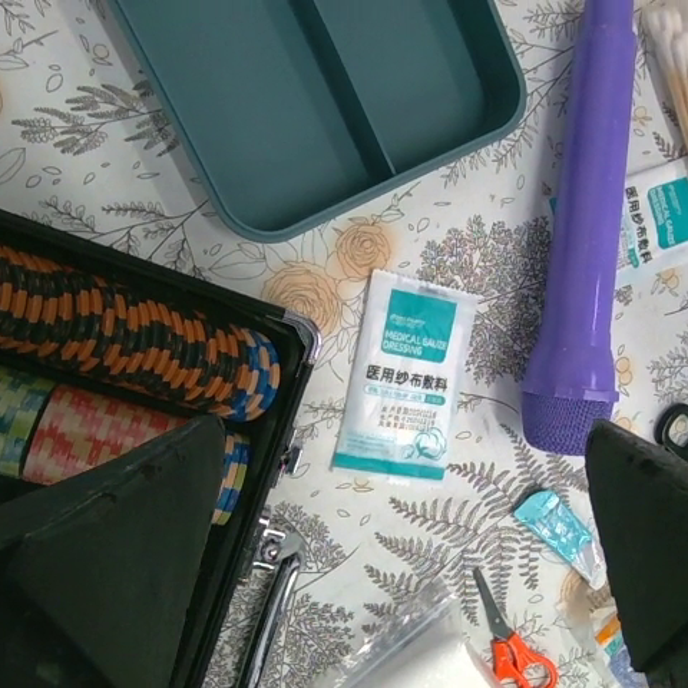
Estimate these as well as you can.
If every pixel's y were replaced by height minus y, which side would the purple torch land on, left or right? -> right
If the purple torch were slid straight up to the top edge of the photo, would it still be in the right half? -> yes
